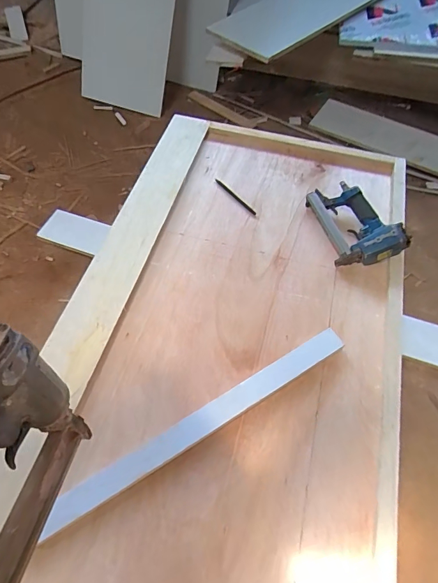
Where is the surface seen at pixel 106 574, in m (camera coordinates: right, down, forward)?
(-0.144, 0.363, 0.490)

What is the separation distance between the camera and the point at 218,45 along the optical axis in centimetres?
141.8

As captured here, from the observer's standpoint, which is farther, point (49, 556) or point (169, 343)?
point (169, 343)

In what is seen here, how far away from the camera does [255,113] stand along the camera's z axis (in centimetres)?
167.3

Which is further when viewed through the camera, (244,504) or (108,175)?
(108,175)

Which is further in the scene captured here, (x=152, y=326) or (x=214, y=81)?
(x=214, y=81)

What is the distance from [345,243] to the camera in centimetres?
77.4

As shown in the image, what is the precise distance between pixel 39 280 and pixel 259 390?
922 mm

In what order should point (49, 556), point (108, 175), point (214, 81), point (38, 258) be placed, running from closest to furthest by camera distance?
point (49, 556)
point (38, 258)
point (108, 175)
point (214, 81)

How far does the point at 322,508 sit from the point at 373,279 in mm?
420

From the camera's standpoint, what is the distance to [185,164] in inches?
34.38

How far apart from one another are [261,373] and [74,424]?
306mm

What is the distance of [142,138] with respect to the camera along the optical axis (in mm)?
1608

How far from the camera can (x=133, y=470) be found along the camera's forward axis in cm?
54.1

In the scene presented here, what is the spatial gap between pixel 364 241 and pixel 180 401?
0.449 m

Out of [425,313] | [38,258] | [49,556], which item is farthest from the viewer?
[38,258]

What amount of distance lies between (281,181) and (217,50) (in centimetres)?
88.8

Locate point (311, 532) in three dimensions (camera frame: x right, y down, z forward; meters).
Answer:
(0.126, 0.326, 0.517)

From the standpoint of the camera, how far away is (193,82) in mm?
1767

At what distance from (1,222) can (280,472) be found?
127.6 centimetres

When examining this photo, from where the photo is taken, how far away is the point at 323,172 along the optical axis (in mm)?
894

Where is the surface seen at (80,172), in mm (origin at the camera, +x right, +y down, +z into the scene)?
(-547, -469, 1504)

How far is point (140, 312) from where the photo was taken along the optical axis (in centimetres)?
69.3
